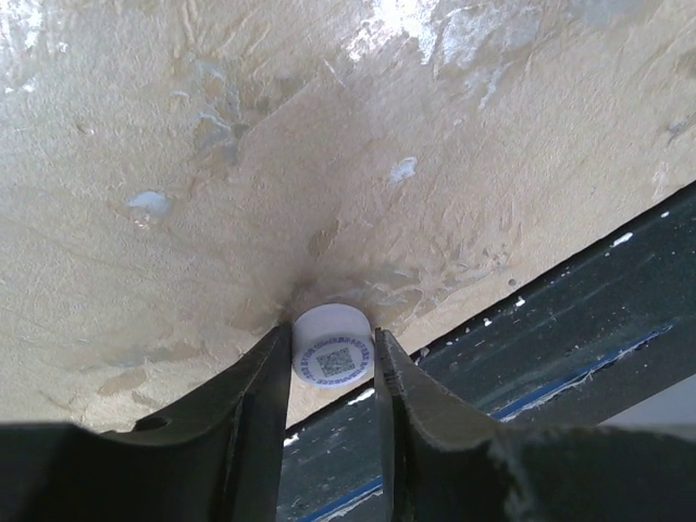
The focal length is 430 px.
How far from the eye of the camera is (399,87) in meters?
0.109

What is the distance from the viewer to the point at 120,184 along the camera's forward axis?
10.8 centimetres

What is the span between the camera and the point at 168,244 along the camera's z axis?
12.1 cm

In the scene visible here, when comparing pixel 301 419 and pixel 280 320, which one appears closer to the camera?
pixel 280 320

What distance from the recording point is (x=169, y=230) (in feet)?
0.389

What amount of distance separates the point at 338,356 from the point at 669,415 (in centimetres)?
20.6

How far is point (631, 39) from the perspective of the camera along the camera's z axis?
113 millimetres

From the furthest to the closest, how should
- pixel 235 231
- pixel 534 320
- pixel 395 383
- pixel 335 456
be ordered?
pixel 335 456
pixel 534 320
pixel 235 231
pixel 395 383

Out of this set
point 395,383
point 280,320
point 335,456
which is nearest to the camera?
point 395,383

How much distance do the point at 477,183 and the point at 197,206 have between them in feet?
0.271

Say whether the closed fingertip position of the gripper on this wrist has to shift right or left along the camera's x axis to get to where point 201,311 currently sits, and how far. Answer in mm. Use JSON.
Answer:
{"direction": "left", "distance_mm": 41}

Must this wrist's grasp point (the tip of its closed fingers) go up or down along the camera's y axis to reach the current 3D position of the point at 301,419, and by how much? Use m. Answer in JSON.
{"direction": "down", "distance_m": 0.042}

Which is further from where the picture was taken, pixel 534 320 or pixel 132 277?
pixel 534 320

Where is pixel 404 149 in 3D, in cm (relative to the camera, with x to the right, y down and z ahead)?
(1.4, -3.2, 11.9)

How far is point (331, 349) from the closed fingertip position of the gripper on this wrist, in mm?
9

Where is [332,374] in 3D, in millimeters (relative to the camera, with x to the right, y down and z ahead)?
(-8, 38, 147)

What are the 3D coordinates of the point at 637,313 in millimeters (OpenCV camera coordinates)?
(119, 21, 176)

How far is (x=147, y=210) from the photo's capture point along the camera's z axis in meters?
0.114

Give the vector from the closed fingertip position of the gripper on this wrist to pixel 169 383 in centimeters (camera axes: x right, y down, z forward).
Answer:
(-5.9, 1.9, 0.5)

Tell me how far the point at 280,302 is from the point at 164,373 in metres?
0.050

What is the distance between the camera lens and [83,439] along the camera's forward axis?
0.117 feet

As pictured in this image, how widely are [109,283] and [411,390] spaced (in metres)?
0.094

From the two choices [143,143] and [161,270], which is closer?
[143,143]

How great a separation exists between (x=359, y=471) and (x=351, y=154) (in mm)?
159

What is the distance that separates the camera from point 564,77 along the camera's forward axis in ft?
0.380

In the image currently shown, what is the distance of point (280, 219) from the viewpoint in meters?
0.123

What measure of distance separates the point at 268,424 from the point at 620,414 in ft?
0.676
